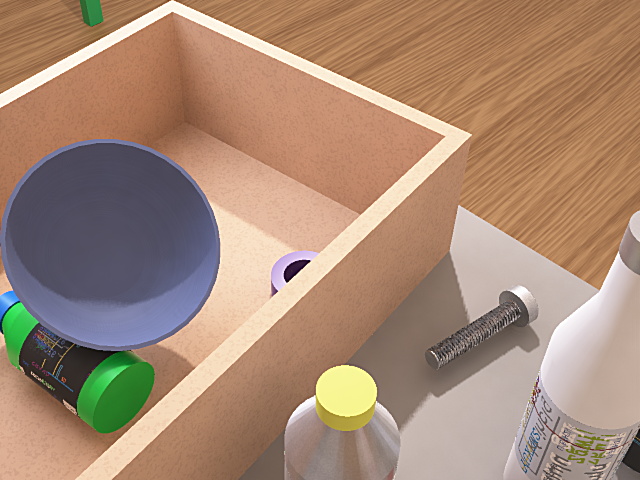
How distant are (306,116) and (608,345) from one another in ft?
1.141

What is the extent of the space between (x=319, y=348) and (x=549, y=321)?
0.196 m

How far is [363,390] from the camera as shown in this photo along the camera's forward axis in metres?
0.410

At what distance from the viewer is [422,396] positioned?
1.913ft

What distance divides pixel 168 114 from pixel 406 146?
25.3 cm

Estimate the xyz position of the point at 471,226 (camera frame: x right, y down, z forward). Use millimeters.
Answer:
(129, -11, 706)

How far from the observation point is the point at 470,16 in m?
2.457

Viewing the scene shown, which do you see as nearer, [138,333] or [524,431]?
[524,431]

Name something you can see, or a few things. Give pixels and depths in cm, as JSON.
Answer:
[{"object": "bottle", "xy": [76, 370], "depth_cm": 52.7}]

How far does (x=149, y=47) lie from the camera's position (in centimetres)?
70.8

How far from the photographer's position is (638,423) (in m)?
0.440

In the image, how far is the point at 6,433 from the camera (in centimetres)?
55.1

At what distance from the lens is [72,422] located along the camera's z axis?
558 mm

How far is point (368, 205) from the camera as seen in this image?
2.281 ft

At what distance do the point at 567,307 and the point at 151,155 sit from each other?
1.099 feet

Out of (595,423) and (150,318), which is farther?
(150,318)

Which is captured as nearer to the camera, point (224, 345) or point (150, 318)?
point (224, 345)

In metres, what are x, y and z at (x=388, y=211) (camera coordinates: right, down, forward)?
(0.045, -0.019, 0.541)
